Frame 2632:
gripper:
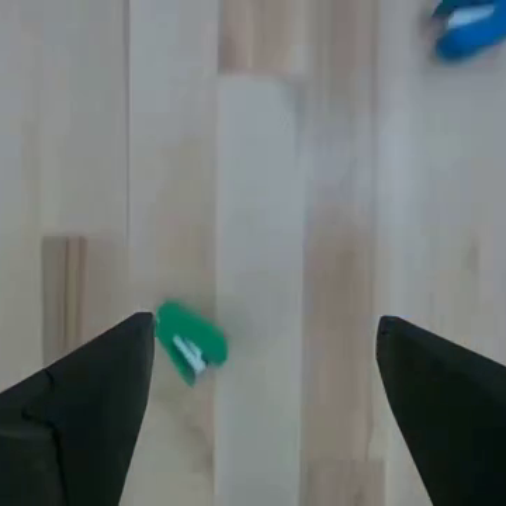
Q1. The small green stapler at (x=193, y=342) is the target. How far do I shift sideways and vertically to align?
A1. It needs 2.5 centimeters left and 5.6 centimeters down.

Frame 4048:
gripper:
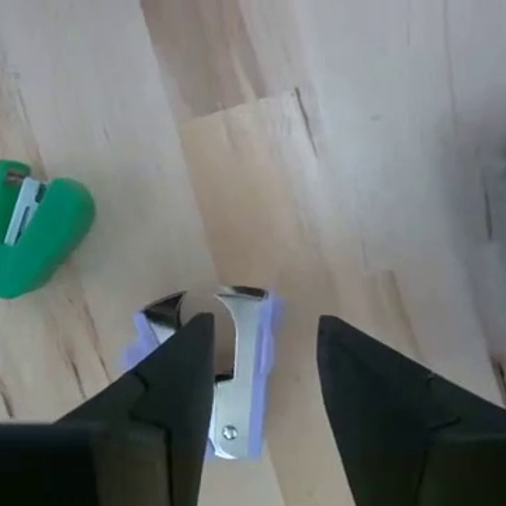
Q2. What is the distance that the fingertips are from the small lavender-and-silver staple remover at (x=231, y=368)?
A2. 3.9 centimeters in a straight line.

